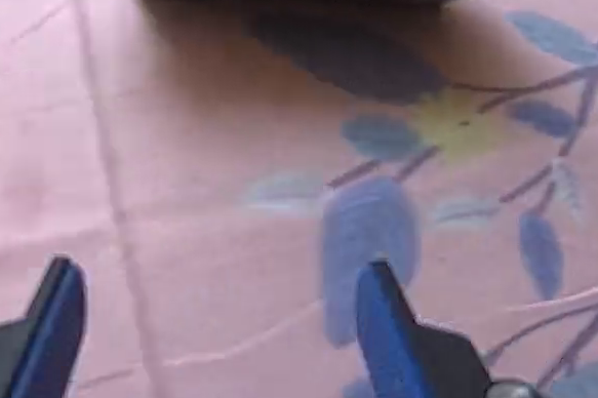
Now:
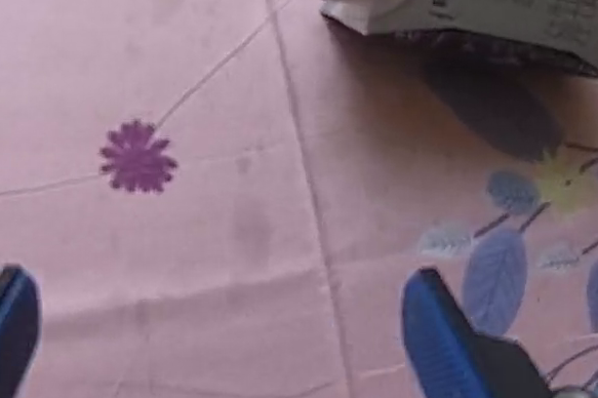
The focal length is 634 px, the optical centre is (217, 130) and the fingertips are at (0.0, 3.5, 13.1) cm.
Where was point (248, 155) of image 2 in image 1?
[32, 116]
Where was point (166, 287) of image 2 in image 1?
out of view
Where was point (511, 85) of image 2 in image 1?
[369, 35]
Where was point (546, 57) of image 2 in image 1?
out of view
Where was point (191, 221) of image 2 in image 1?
out of view
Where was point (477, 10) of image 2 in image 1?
out of view
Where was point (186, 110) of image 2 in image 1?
out of view
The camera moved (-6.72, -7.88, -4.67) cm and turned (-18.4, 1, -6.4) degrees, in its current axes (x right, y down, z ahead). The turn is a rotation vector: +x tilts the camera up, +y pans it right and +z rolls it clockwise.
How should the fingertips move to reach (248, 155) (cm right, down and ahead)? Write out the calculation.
Same point in image 1: (32, 116)
Lens distortion: small
Without the rotation = (32, 116) rotated by (18.4, -1, 6.4) degrees = (22, -120)
Disparity in y = -120 − 155 = -275 px
Pixels from centre = -120 − 130 = -250 px
Depth = (focal length × move down − pixels from centre × move ahead) ÷ disparity = (634 × (-7.88) − (-250) × (-4.67)) ÷ (-275) = (-4995.92 − 1167.5) ÷ (-275) = -6163.42 ÷ (-275) = 22.4 cm
Right of the camera = (x − centre x) × depth ÷ focal length = (248 − 217) × 22.4 ÷ 634 = 1.1 cm
Down from the camera = (y − centre y) × depth ÷ focal length = (155 − 130) × 22.4 ÷ 634 = 0.9 cm
Offset = (right, down, depth) − fingertips = (1.1, 0.9, 22.4) − (0.0, 3.5, 13.1) = (1.1, -2.6, 9.3) cm
Between the fingers? no
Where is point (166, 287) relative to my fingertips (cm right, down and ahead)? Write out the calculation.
Same point in image 1: out of view, so can't triangulate
Estimated depth ≈ 20.3 cm
Right of the camera ≈ -1.7 cm
Down from the camera ≈ 5.2 cm
Offset = (right, down, depth) − fingertips = (-1.7, 5.2, 20.3) − (0.0, 3.5, 13.1) = (-1.7, 1.7, 7.2) cm
Between the fingers? no
